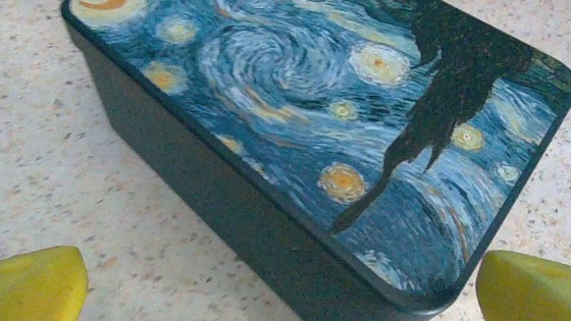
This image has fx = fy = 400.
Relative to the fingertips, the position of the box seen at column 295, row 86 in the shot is higher.
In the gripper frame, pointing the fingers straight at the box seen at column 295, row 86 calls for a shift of 0.5 cm to the right and 2.3 cm up.
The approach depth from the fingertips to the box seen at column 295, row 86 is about 6.1 cm.
